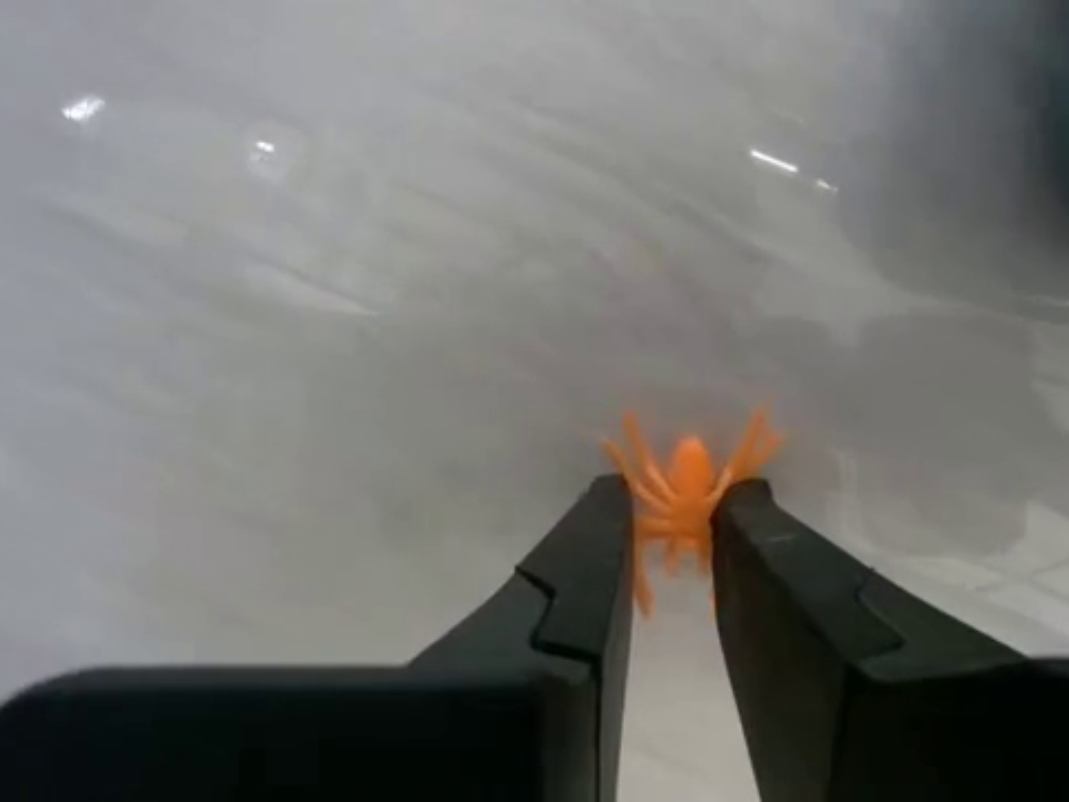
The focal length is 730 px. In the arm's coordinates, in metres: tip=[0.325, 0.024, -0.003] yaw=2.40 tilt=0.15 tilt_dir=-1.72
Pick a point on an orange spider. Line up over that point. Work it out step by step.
Orange spider: at (678, 493)
Going straight down, the gripper lands at: (686, 514)
Gap right in the picture ≈ -0.002 m
Gap up in the picture ≈ 0.004 m
Picture right, in the arm's axes = (cos(yaw), sin(yaw)) = (cos(2.40), sin(2.40)) = (-0.737, 0.675)
Picture up, in the arm's axes = (-sin(yaw), cos(yaw)) = (-0.675, -0.737)
Move = gap right · picture right + gap up · picture up = -0.002 · (-0.737, 0.675) + 0.004 · (-0.675, -0.737) = (-0.001, -0.004) m
Target = tip + move = (0.325, 0.024) + (-0.001, -0.004) = (0.324, 0.020) m
Distance to move = √((-0.001)² + (-0.004)²) = 0.004 m
Lined up already (within 0.02 m)? 0.004 < 0.02, so yes
